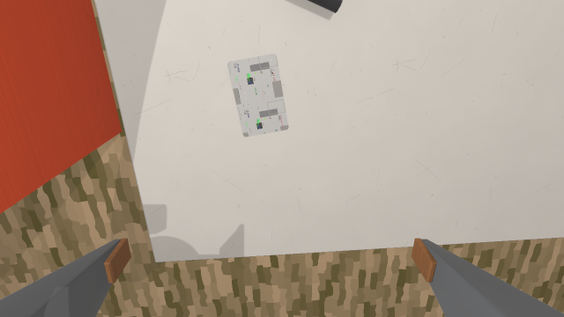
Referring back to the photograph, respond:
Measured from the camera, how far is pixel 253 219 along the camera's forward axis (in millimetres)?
418

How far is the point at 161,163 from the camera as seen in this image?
0.384 meters

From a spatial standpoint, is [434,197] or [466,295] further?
[434,197]

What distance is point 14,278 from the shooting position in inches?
51.77

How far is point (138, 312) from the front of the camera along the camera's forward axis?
4.616ft

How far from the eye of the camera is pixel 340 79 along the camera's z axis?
1.168 feet

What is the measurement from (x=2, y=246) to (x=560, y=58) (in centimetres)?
173.7

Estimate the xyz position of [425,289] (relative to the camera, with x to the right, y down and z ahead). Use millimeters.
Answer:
(638, 583, 1425)

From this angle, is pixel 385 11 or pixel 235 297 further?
pixel 235 297

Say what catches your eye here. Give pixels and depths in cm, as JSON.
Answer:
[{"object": "card", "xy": [258, 94], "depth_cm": 35.8}]

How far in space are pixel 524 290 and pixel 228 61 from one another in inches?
68.91

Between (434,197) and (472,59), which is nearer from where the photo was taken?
(472,59)

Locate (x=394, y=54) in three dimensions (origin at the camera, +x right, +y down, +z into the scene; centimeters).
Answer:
(12.2, -11.4, 34.8)

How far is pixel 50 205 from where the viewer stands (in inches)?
47.23

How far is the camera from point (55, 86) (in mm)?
777

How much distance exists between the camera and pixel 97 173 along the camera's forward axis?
1.161 meters

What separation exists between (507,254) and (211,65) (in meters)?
1.552

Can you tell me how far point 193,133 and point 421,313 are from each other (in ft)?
5.028
